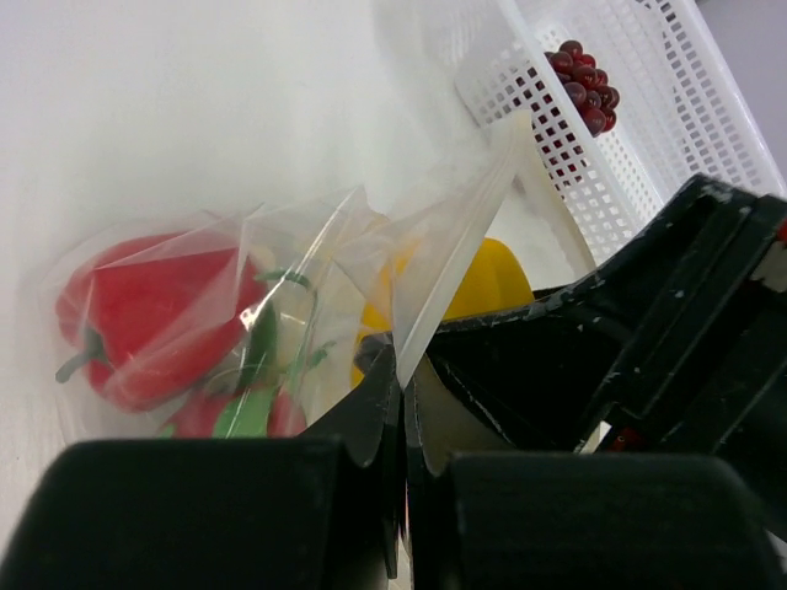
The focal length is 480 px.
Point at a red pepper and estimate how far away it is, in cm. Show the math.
Location: (151, 310)
Edge pixels: (107, 250), (194, 381)
Size in the image = √((194 - 107)² + (381 - 250)²) = 157 px
Physical size ≈ 8.4 cm
Distance = focal length × physical size / size in the image = 480 × 8.4 / 157 = 25.7 cm
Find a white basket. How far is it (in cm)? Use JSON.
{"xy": [684, 117], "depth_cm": 49.5}
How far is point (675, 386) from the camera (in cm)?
11.3
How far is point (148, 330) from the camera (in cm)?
24.6
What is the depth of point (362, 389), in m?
0.108
